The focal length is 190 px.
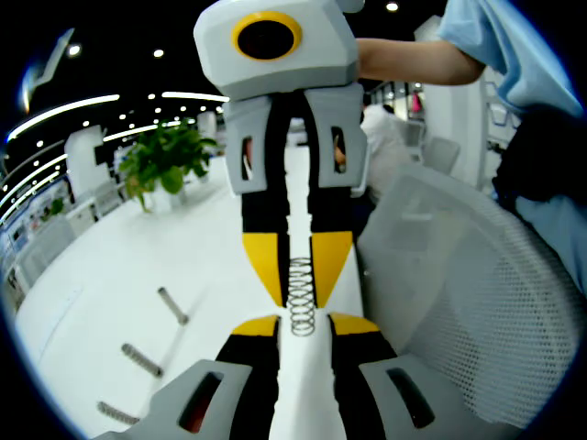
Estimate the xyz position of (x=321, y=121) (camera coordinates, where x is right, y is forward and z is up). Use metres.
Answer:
(0.012, 0.091, 0.054)

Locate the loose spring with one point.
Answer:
[302,291]

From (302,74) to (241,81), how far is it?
30mm

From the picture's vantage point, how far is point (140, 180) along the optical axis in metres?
0.442

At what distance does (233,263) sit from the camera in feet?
0.973

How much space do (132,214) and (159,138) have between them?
395 mm

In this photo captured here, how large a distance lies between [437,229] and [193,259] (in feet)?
1.212

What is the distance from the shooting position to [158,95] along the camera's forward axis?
10.242 feet

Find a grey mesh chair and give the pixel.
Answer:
[459, 274]

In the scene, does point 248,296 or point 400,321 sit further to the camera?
point 248,296

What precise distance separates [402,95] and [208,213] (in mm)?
4581

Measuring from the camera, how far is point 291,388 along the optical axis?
5.05 inches

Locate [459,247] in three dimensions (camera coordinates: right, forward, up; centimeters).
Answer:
(15.0, 13.7, -2.1)

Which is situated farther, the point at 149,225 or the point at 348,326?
the point at 149,225

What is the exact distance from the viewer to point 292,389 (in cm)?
12.7

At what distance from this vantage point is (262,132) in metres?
0.098

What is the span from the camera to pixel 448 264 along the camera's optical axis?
0.143m

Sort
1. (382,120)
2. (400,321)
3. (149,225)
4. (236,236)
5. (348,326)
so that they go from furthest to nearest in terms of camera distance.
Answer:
(382,120)
(149,225)
(236,236)
(400,321)
(348,326)

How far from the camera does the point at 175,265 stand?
0.297m
